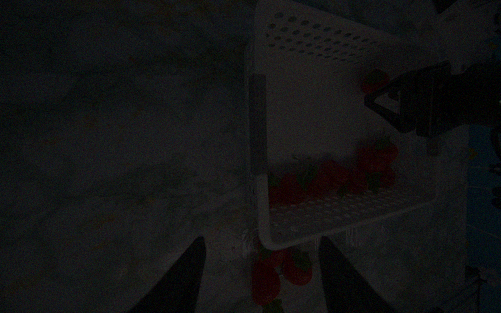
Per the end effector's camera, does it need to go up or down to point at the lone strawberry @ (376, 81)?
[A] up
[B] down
[A]
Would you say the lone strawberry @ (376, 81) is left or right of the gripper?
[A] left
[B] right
[B]
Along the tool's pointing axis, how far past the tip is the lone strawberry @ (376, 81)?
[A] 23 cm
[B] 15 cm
[A]
